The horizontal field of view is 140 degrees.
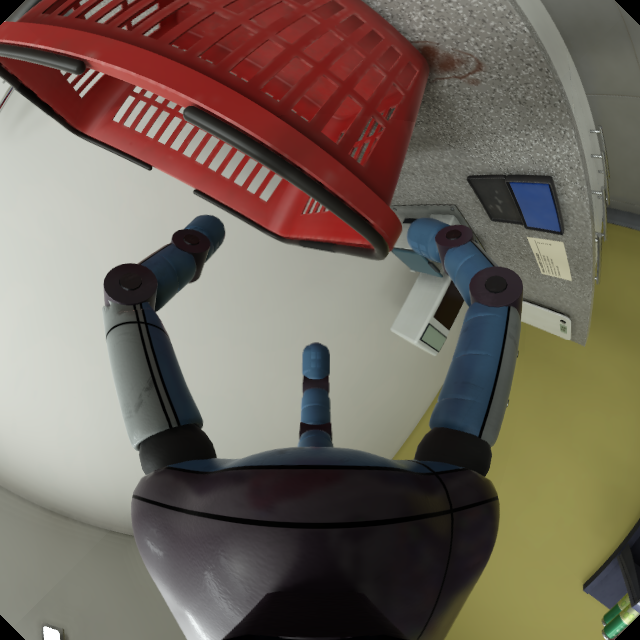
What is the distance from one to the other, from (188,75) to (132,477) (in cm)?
110.1

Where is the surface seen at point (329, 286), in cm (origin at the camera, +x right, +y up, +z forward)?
(2.8, 10.0, 77.5)

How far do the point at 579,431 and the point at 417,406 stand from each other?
2.670 ft

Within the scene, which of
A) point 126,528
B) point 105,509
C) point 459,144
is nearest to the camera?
point 459,144

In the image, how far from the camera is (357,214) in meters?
0.15

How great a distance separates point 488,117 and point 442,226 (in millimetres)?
264

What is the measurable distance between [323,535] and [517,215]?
0.48 m

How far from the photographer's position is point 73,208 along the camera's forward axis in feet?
1.29

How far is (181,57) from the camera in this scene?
3.19 inches

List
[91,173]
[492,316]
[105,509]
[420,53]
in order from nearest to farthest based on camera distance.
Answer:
[492,316] → [420,53] → [91,173] → [105,509]

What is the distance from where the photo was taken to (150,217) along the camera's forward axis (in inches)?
19.75

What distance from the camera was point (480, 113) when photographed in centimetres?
19.8

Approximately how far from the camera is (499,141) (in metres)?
0.22

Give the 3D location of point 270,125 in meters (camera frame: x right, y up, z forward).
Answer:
(-0.026, 0.102, 0.109)

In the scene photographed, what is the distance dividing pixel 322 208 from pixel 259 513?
0.32 m

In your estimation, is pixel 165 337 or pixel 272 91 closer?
pixel 165 337

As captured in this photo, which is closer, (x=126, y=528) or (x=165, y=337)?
(x=165, y=337)

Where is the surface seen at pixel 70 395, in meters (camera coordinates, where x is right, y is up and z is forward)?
(-0.742, -0.224, 0.503)

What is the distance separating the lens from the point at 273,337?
29.45 inches

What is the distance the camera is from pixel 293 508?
0.94 inches

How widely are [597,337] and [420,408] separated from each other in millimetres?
956

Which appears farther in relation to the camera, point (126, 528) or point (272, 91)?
point (126, 528)

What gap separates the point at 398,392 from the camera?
1092 millimetres
